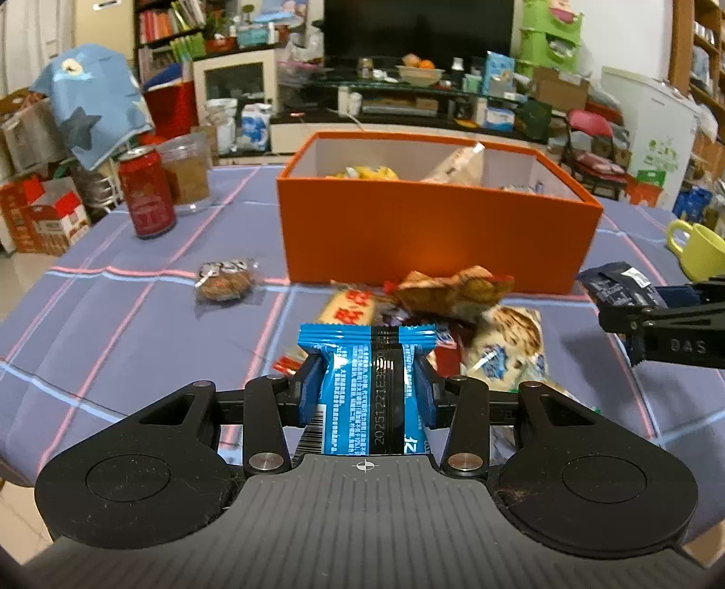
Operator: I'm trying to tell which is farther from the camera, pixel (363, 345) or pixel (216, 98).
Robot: Pixel (216, 98) is further.
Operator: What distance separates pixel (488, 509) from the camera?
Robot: Looks like 48 millimeters.
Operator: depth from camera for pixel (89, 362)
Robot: I'd say 219 millimeters.
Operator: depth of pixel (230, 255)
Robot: Depth: 351 millimeters.
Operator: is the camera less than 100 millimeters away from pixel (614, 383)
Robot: no
